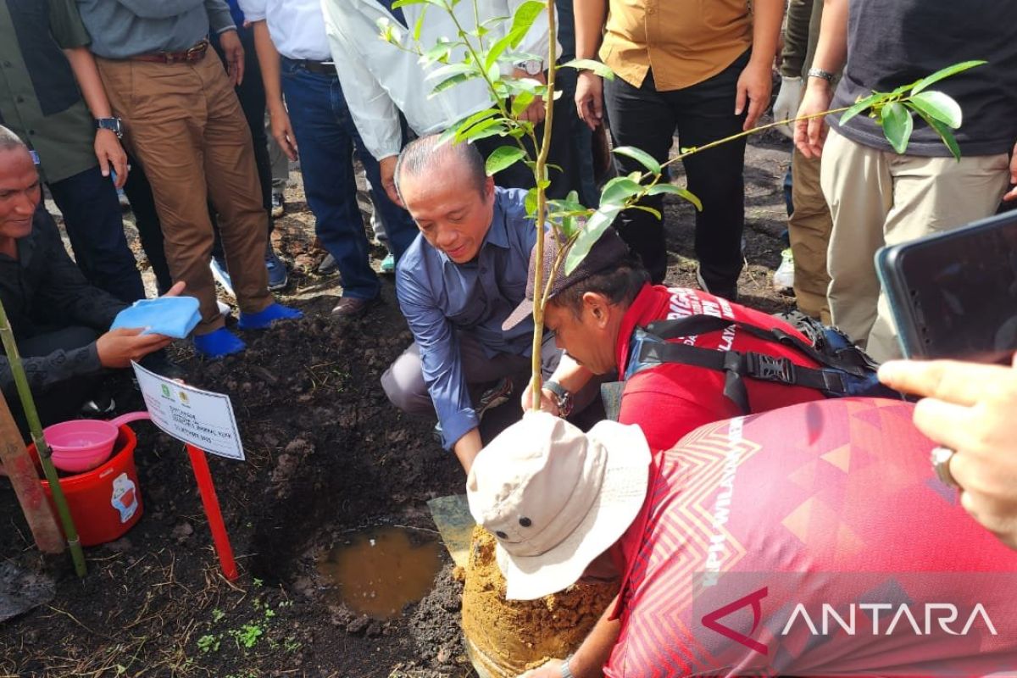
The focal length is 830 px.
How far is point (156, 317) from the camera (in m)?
2.697
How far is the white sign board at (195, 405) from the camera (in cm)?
219.1
